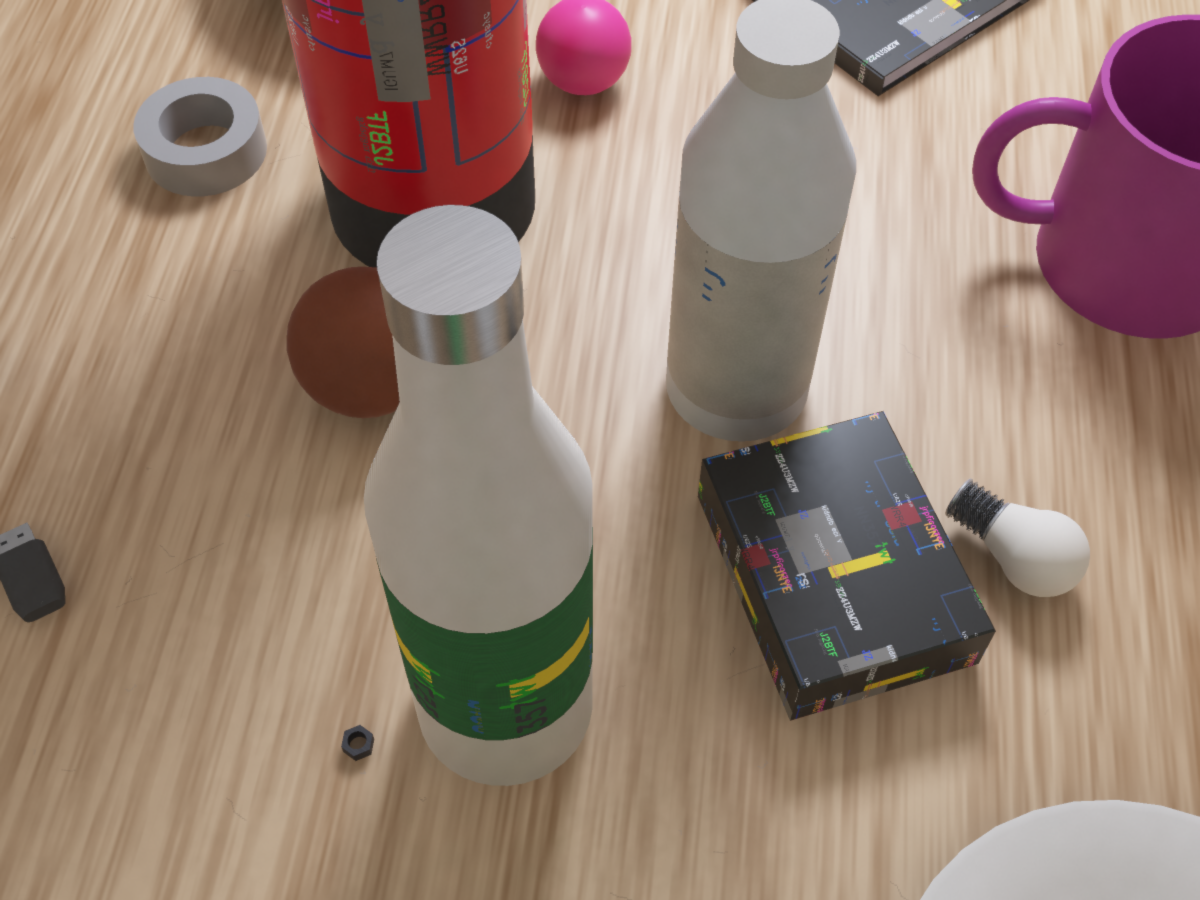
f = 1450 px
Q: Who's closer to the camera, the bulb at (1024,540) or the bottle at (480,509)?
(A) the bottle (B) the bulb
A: (A) the bottle
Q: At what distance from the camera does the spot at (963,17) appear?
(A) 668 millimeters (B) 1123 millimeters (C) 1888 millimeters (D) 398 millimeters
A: (A) 668 millimeters
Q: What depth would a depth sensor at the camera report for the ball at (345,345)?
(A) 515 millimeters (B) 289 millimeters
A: (A) 515 millimeters
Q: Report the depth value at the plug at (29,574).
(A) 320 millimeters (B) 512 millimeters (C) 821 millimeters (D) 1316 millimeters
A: (B) 512 millimeters
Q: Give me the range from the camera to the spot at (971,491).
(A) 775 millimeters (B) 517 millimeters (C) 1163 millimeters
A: (B) 517 millimeters
